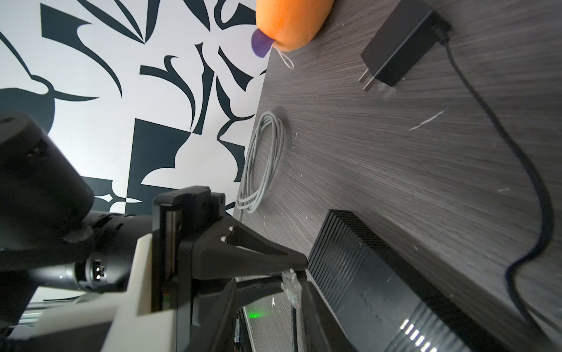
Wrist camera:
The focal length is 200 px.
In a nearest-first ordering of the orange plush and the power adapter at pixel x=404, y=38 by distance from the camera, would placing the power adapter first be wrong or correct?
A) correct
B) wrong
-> A
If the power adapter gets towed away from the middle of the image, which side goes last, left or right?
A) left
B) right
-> A
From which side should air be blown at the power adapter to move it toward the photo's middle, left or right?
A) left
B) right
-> B
